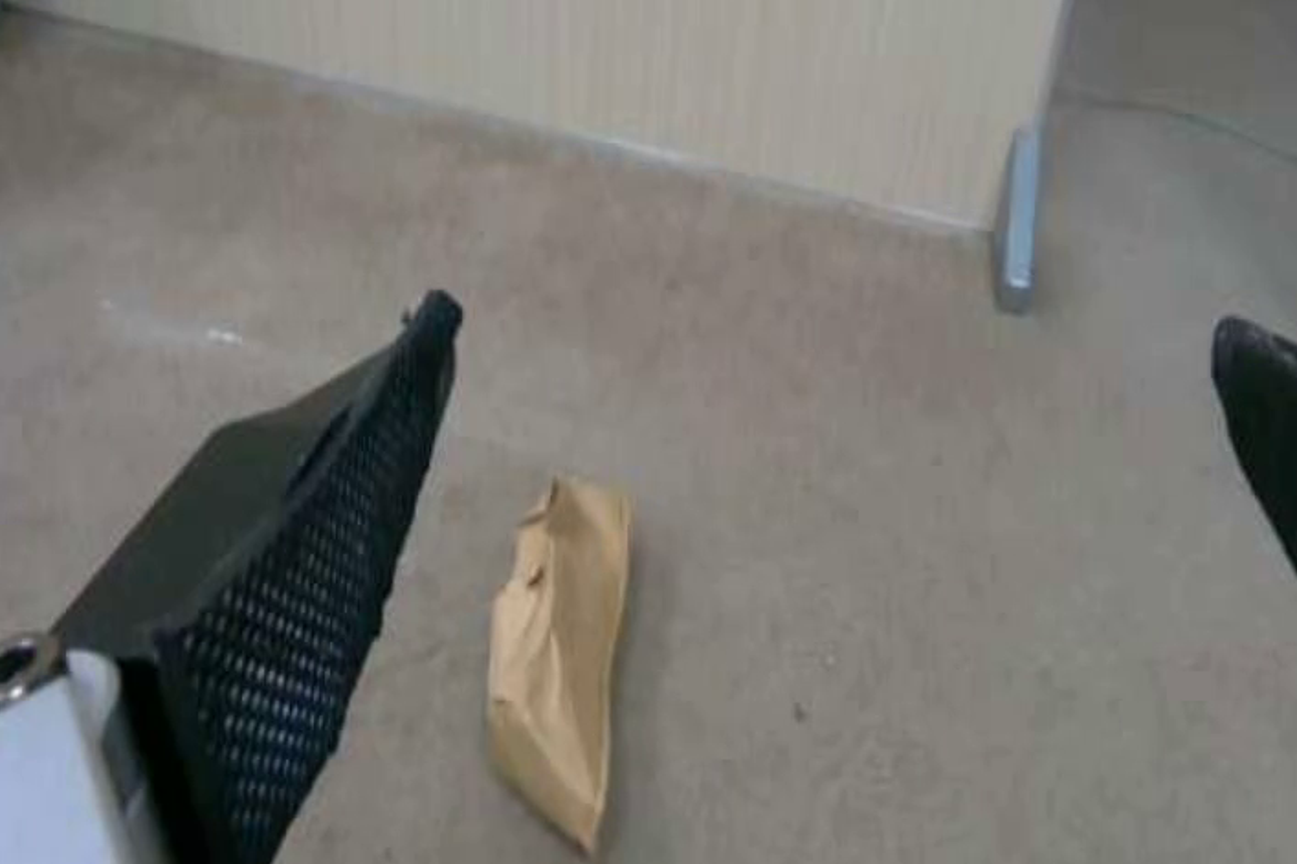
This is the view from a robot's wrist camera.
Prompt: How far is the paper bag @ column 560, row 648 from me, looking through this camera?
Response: Approx. 527 millimetres.

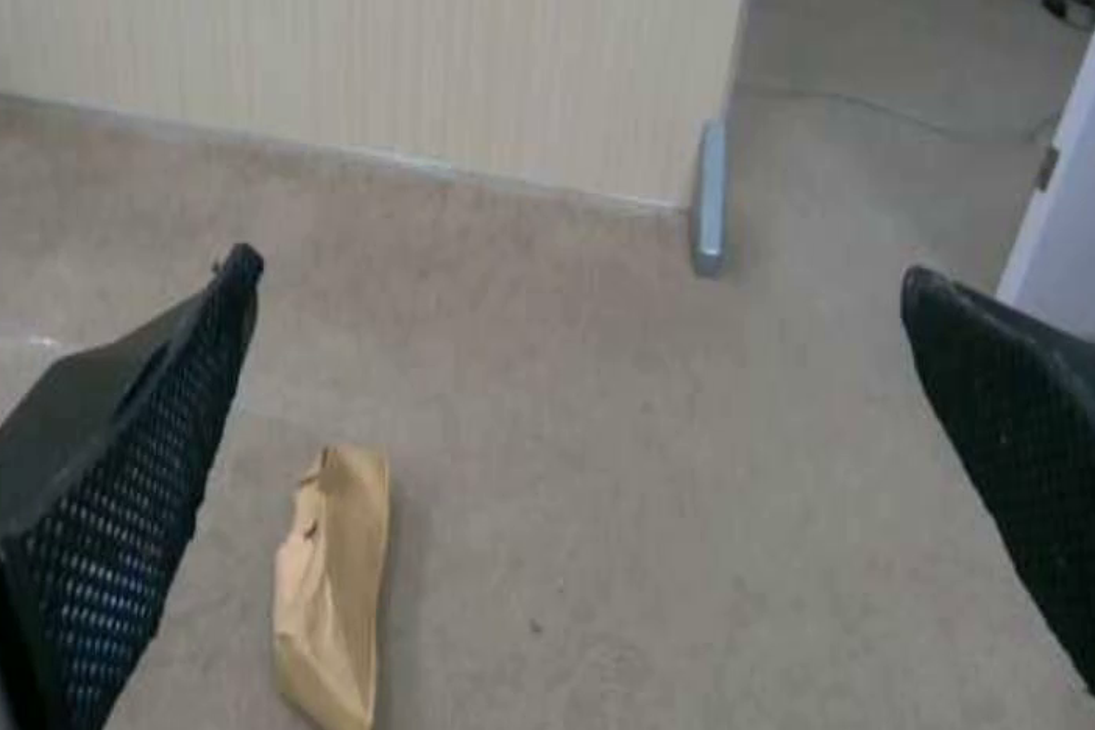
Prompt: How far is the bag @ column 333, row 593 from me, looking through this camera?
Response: Approx. 533 millimetres.

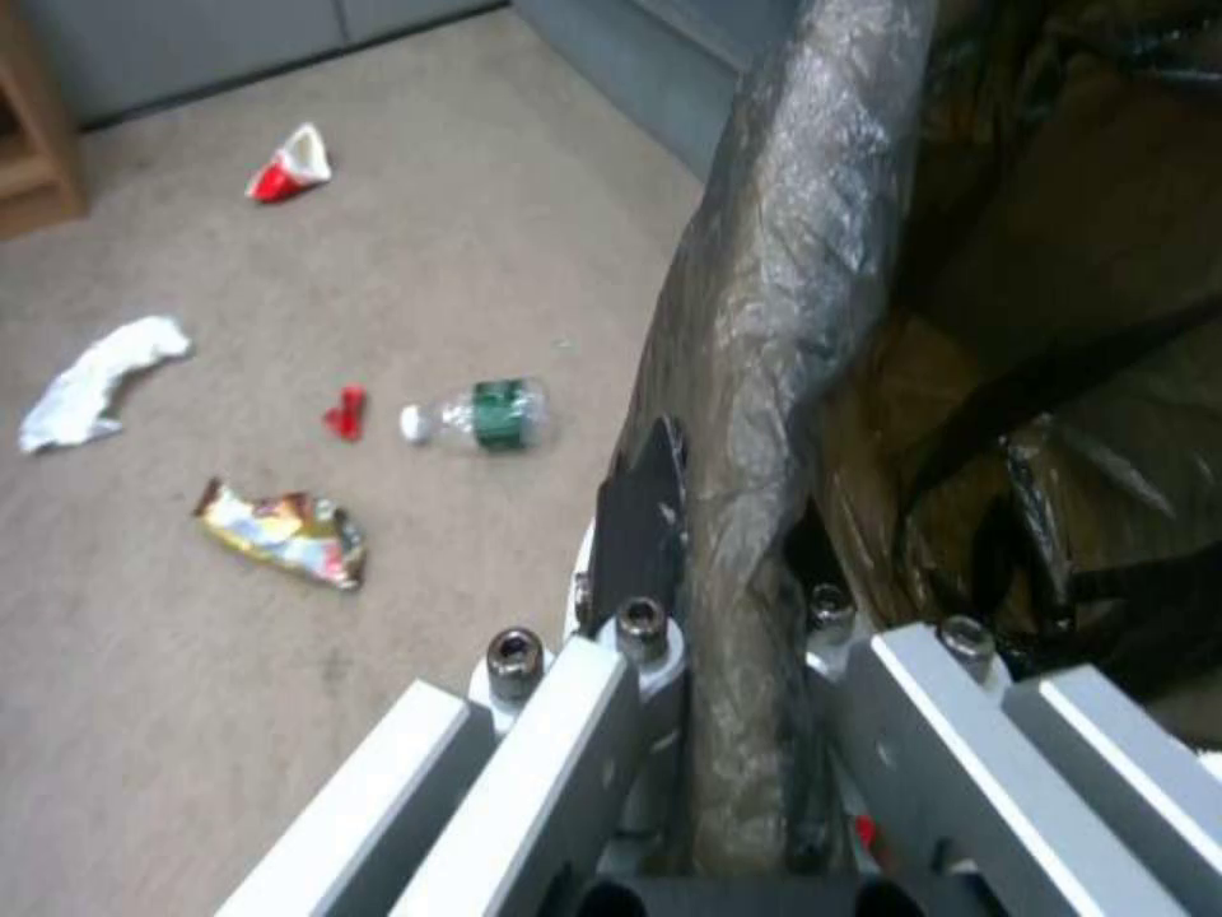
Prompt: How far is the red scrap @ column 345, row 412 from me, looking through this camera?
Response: Approx. 760 millimetres.

